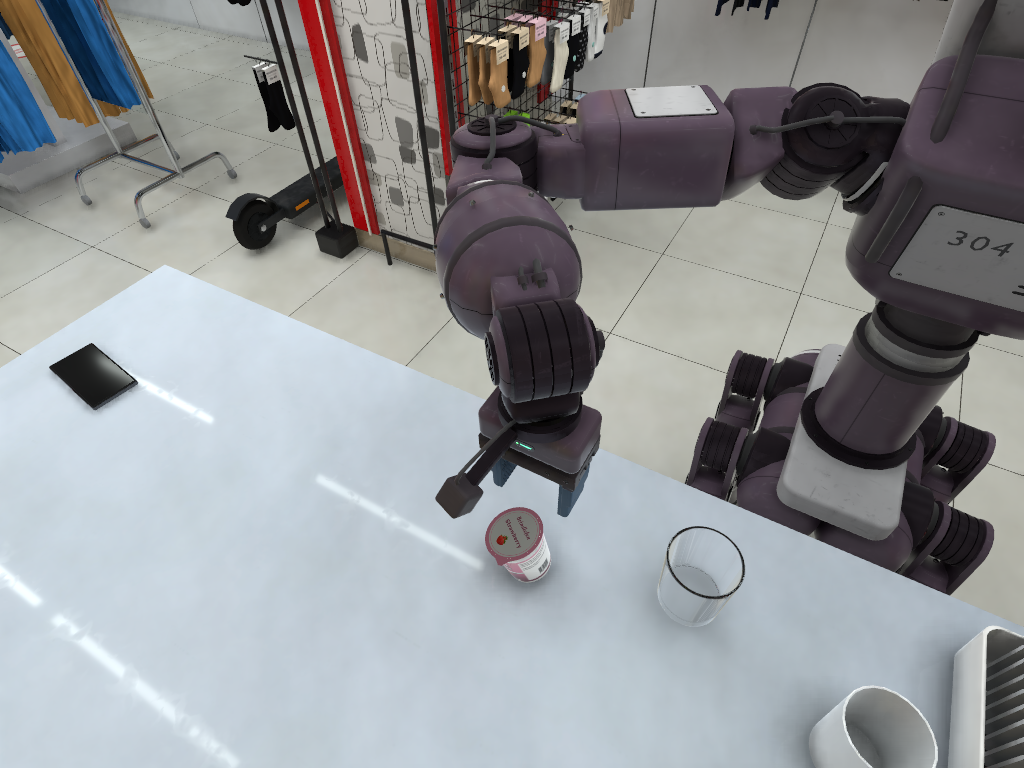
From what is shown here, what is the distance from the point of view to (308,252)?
2.554m

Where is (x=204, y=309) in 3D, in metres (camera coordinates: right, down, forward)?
(-0.552, -0.134, 1.049)

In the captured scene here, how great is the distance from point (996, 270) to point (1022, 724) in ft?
1.491

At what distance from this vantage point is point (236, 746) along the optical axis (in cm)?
58.4

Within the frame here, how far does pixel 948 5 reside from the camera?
244.5 cm

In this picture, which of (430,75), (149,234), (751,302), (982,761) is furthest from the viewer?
(149,234)

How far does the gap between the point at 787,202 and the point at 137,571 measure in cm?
289.4

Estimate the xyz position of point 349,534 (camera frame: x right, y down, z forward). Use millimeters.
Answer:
(-206, 190, 740)

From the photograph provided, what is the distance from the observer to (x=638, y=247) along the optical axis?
2.527 metres

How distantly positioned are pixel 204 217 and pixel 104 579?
249.6 centimetres

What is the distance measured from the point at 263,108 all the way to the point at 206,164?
2.375 ft

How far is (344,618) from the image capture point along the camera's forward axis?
0.668 m

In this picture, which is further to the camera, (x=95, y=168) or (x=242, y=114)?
(x=242, y=114)

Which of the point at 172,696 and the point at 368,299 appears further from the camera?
the point at 368,299

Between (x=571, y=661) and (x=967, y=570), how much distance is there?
81.4 cm

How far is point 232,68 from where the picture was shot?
409.5cm

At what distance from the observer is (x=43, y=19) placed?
8.582 ft

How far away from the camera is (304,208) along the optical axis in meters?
2.621

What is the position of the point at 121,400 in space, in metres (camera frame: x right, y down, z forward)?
(-0.604, 0.026, 0.904)

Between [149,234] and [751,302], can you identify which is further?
[149,234]

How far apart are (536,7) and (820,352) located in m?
1.769

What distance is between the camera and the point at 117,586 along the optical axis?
0.700 metres

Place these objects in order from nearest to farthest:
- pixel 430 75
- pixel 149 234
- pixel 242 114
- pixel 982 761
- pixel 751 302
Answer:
pixel 982 761 → pixel 430 75 → pixel 751 302 → pixel 149 234 → pixel 242 114
